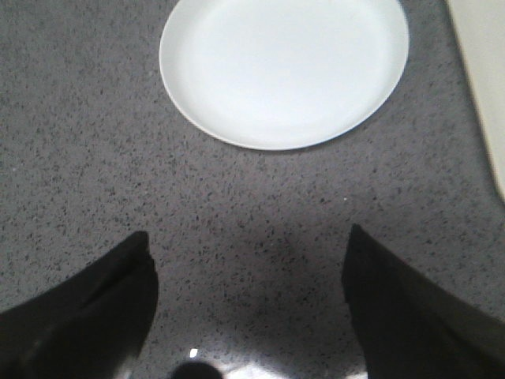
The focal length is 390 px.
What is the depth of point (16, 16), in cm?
37.5
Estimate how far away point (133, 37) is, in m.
0.342
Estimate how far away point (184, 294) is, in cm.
25.1
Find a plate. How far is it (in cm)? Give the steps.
Pixel: (267, 74)
Opposite edges: (161, 75), (401, 75)
Size in pixels = 401 - 161 = 240 px
Physical size ~ 17.3 cm
Depth = focal length * physical size / size in pixels = 390 * 17.3 / 240 = 28.1 cm
